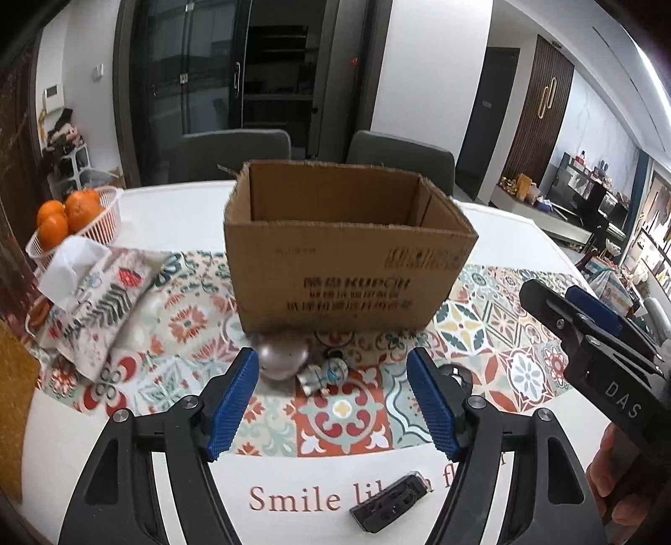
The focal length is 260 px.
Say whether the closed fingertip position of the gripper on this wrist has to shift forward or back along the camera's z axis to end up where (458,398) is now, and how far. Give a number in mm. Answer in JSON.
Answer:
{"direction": "back", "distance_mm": 53}

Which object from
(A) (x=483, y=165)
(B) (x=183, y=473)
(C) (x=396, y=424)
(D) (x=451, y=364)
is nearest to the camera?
(B) (x=183, y=473)

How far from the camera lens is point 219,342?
27.3cm

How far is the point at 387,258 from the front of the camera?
22.0cm

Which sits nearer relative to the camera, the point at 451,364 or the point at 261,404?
the point at 261,404

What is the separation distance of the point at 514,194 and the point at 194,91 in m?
2.866

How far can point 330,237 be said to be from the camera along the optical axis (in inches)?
7.80

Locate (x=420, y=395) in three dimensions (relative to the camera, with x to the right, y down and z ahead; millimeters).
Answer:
(37, 46, 97)

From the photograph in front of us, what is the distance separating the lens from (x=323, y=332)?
0.978 feet

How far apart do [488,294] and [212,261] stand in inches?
18.14

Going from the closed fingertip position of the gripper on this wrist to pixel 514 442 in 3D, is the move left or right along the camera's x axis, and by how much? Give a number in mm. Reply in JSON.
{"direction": "right", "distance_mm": 61}

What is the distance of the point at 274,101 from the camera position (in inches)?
97.92

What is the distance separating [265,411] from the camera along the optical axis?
0.227 m

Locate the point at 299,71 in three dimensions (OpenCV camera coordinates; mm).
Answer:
(-402, -2606, 2327)

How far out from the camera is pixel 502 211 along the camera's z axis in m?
0.683

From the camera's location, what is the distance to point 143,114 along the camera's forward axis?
100.9 cm

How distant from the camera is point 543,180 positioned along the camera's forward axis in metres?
2.117

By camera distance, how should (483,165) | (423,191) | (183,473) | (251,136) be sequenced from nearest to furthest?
(183,473) → (423,191) → (251,136) → (483,165)

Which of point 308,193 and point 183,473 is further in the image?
point 308,193

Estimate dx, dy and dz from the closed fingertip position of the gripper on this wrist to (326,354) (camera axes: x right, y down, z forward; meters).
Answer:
(-0.006, 0.043, 0.151)

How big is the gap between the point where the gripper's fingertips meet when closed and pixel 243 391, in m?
0.051

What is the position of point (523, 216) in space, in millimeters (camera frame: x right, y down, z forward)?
(1946, -705, 2038)

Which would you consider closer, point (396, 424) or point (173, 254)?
point (396, 424)

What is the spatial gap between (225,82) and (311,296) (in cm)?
148.5

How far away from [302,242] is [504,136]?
3018 mm

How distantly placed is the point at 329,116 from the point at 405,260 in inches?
59.44

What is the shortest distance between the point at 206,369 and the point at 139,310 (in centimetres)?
14.5
